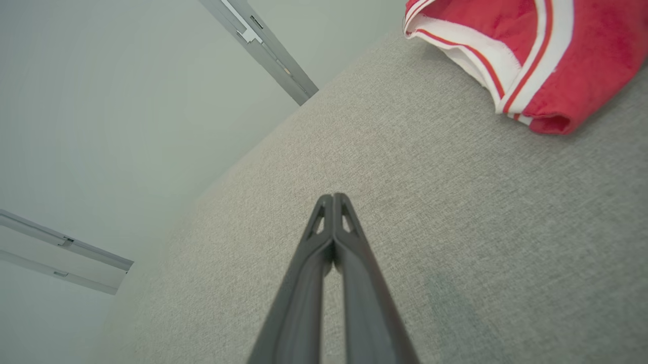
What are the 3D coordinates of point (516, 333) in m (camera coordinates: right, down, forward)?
(0.091, 0.072, 0.114)

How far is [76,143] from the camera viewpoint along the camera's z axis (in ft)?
2.306

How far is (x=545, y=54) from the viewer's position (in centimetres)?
14.2

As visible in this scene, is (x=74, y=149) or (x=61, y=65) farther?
(x=74, y=149)

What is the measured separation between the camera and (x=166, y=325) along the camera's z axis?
29.7 centimetres

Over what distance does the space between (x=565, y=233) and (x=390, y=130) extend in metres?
0.145

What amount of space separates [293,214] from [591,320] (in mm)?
211

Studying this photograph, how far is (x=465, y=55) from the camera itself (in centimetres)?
19.9

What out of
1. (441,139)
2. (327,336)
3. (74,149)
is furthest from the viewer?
(74,149)

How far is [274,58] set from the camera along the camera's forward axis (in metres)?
0.661

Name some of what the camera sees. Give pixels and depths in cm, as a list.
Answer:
- jersey (557, 61): 13.6 cm

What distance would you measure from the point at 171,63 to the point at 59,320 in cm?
87.2

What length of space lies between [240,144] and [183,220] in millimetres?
369

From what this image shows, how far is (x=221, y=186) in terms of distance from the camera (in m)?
0.449

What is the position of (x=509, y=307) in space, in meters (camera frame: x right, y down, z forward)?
(0.092, 0.062, 0.120)

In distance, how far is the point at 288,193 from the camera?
0.912ft

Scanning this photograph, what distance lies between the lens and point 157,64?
62.2 centimetres

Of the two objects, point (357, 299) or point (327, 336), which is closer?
point (357, 299)
